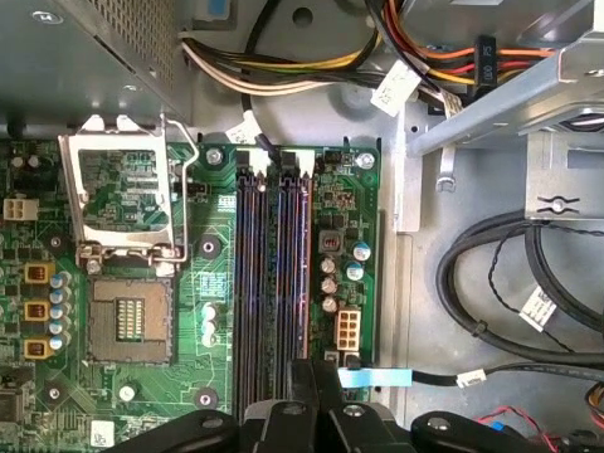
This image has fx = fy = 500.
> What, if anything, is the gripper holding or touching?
It is unclear; its tips are near the memory slots and a light blue strip.
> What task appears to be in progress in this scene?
The robot appears to be assembling or disassembling the inside of a desktop computer.
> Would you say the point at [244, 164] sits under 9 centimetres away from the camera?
no
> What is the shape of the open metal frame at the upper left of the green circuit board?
The metal frame is roughly rectangular with an open center.
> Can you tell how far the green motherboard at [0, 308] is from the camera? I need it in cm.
23.2
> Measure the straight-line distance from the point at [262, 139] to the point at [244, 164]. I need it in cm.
2.0
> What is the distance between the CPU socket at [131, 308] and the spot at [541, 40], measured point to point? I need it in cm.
22.2
